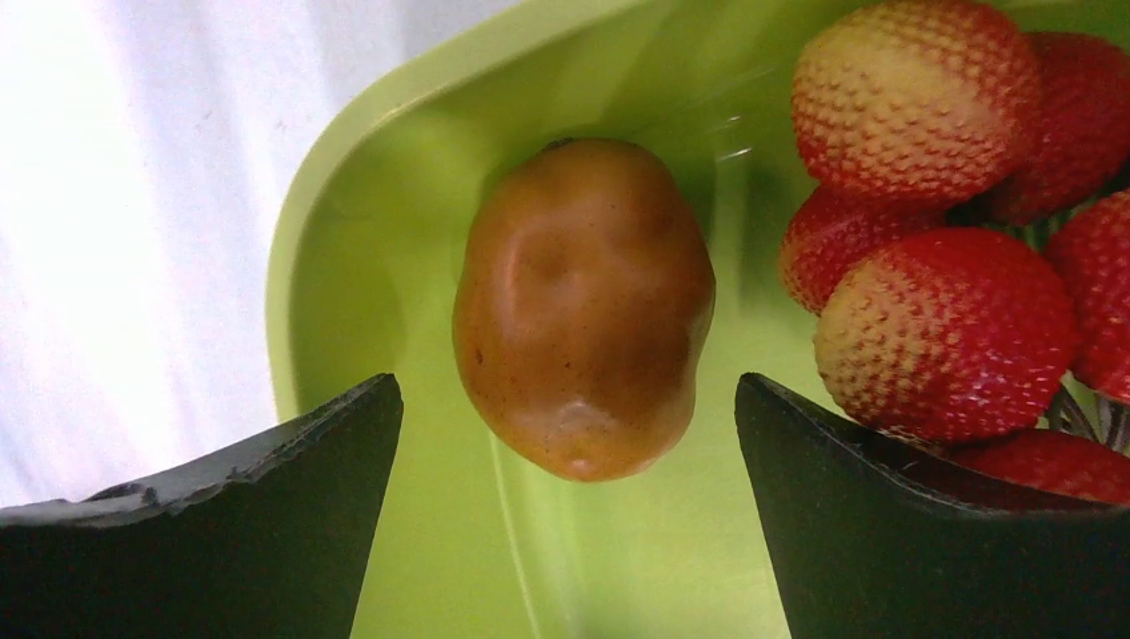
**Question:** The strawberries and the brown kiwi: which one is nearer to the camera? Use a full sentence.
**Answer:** In the depth comparison of the strawberries and the brown kiwi, the closer one is the strawberries.

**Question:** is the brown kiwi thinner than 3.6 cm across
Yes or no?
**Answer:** no

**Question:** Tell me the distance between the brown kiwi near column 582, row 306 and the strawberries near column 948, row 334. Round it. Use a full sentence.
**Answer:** The strawberries lie at a distance from the brown kiwi of about 7 cm.

